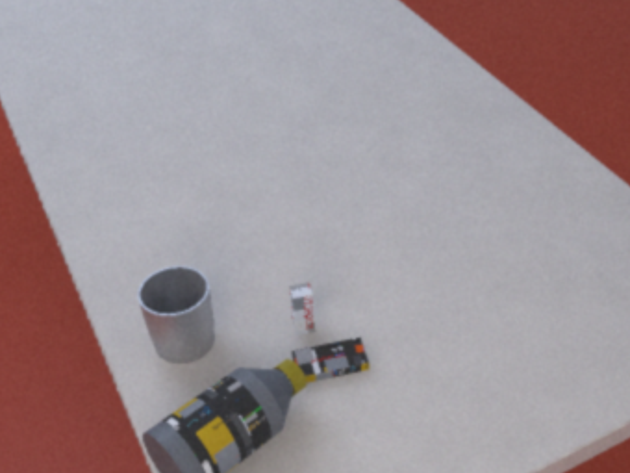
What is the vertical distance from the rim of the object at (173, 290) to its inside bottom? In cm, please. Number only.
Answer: 6.2
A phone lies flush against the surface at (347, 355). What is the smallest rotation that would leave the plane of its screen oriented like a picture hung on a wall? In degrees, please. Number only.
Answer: 90
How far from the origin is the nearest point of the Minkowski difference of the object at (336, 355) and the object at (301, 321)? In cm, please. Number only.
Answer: 2.5
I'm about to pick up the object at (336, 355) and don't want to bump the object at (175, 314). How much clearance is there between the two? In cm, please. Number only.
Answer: 7.5
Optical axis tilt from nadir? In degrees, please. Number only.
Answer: 49
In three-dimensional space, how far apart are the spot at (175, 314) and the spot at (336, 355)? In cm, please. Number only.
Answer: 14.9
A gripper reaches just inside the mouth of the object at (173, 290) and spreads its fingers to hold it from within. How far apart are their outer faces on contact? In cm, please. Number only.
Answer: 5.8
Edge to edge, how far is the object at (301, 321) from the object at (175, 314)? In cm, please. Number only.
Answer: 7.2
